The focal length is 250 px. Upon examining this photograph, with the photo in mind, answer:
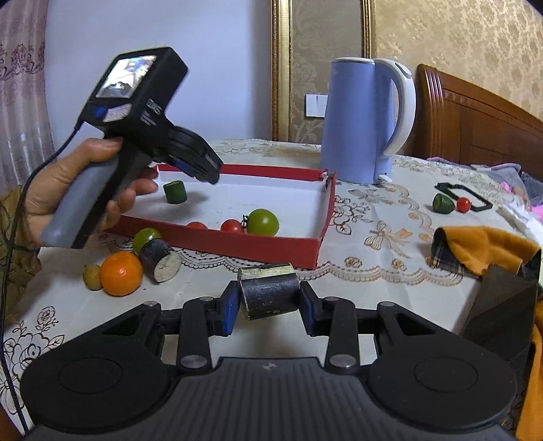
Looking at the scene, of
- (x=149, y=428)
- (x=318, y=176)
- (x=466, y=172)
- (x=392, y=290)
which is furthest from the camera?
(x=466, y=172)

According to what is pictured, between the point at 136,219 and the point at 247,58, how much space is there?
0.919 m

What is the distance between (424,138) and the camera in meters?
0.885

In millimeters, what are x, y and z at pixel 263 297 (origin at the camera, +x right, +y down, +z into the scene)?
(-2, 36, 126)

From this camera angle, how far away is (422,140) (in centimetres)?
89.6

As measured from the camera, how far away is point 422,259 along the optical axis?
0.817 feet

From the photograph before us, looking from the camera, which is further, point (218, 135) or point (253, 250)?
point (218, 135)

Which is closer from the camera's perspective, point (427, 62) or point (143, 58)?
point (143, 58)

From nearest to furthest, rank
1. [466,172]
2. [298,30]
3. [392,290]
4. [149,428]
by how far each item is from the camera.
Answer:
[149,428] < [392,290] < [466,172] < [298,30]

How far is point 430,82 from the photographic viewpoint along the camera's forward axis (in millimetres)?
783

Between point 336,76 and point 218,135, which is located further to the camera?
point 218,135

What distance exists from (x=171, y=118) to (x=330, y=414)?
3.868ft

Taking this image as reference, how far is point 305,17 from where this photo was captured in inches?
28.15

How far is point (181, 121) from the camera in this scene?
39.75 inches

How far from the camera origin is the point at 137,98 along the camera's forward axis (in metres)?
0.153

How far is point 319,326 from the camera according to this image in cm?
9.4

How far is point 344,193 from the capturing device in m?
0.397

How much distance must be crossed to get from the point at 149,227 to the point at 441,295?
0.308 meters

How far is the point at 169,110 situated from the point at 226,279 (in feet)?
3.347

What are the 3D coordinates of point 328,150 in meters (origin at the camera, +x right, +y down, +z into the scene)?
(0.113, -0.147, 0.463)

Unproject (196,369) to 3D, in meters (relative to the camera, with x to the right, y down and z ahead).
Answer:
(-0.018, 0.035, 0.054)

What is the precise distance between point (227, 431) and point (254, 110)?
43.17 inches

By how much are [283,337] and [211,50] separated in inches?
43.06
